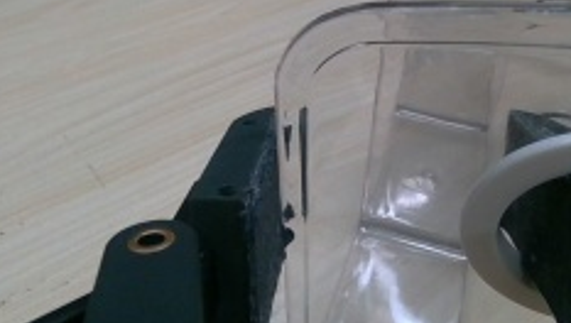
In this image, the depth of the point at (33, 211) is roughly 24.0 centimeters.
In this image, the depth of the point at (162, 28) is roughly 34.8 centimeters.
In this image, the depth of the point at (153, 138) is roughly 27.1 centimeters.
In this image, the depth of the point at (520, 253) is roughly 9.1 centimeters.
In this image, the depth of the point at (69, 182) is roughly 25.1 centimeters.
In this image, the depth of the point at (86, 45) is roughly 33.5 centimeters.
